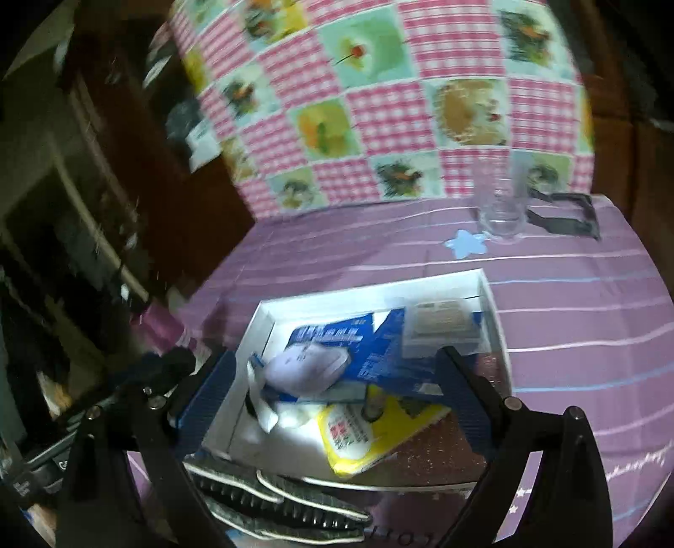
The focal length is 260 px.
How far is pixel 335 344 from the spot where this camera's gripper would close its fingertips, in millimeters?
136

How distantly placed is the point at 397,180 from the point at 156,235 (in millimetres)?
1157

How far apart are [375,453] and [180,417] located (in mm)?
140

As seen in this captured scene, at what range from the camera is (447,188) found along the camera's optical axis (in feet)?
1.361

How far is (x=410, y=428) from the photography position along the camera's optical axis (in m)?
0.150

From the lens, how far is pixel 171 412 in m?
0.062

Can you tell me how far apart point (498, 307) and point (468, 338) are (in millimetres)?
72

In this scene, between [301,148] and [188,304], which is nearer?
[301,148]

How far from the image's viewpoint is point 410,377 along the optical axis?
0.174 meters

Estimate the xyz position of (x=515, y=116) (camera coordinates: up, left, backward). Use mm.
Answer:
(233, -262, -248)

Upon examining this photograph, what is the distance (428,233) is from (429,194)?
118 mm

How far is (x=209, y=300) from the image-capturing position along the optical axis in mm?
478

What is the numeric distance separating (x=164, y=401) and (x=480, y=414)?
0.343 ft

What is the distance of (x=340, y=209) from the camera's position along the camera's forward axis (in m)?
0.537

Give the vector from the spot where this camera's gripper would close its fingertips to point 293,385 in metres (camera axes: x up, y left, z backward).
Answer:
(-0.049, 0.033, -0.064)

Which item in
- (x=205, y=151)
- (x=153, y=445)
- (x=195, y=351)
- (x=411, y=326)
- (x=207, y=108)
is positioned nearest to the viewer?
(x=153, y=445)

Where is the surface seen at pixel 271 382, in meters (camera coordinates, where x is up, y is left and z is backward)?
(-0.088, 0.052, -0.201)

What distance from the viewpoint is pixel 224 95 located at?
390 millimetres

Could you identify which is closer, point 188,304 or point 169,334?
point 169,334

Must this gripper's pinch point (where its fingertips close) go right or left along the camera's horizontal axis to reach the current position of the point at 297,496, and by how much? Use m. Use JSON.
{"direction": "left", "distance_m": 0.024}

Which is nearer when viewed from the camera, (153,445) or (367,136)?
(153,445)

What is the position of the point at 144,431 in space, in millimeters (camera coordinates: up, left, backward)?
(-45, 56, -51)

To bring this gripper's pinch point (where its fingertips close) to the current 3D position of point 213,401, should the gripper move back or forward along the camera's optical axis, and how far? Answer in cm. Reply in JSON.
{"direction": "back", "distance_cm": 4.7}

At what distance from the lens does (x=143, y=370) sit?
10.3 centimetres

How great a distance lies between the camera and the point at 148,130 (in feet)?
1.898

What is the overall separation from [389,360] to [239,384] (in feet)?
0.571

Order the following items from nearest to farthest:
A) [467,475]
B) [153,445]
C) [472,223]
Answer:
[153,445] → [467,475] → [472,223]
